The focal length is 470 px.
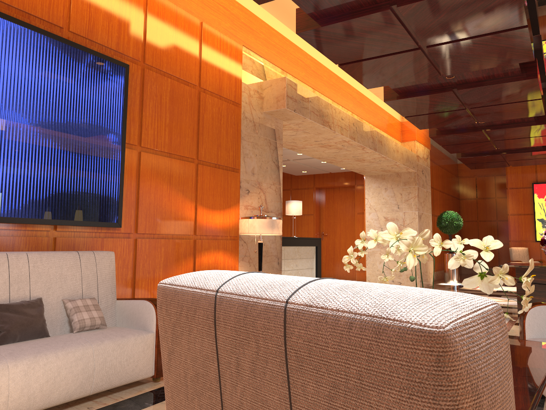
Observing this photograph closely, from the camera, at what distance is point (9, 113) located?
3.29 m

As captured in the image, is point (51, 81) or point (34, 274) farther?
point (51, 81)

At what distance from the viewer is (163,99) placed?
465cm

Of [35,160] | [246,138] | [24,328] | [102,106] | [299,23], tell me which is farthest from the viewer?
[246,138]

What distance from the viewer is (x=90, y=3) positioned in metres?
3.98

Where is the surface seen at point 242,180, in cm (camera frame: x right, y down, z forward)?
(-37, -7, 579)

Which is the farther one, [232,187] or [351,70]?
[351,70]

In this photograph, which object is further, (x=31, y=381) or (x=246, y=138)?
(x=246, y=138)

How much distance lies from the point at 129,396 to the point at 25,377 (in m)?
0.74

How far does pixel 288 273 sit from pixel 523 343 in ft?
24.0

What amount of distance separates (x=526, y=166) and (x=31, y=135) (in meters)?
14.3

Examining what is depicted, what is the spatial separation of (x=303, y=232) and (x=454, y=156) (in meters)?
6.69

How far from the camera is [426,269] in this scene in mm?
11492

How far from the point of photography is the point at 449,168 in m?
16.1

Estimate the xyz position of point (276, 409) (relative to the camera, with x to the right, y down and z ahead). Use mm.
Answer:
(5, 256, 543)

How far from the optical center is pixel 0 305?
2.88 m

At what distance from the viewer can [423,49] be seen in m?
5.62

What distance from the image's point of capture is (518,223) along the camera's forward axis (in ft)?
46.6

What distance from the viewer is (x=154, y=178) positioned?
4.49 meters

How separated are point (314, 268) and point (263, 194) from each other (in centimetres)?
497

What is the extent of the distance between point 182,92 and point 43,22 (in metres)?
1.53

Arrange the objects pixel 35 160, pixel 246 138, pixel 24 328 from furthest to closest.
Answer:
1. pixel 246 138
2. pixel 35 160
3. pixel 24 328

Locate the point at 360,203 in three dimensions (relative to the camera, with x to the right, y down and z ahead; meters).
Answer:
(2.47, 0.49, 13.31)
